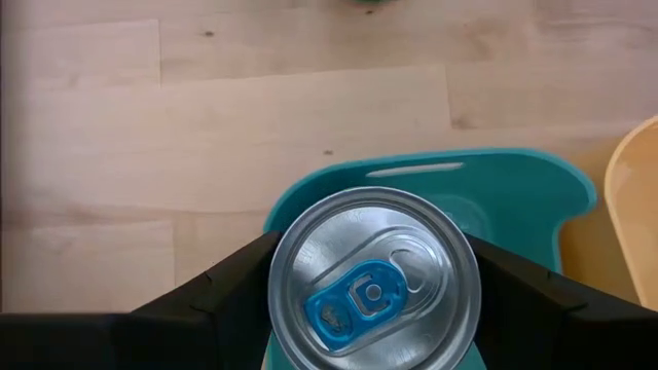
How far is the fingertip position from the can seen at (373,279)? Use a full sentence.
The straight-line distance between the gripper tips and the can seen at (373,279) is 1.1 inches.
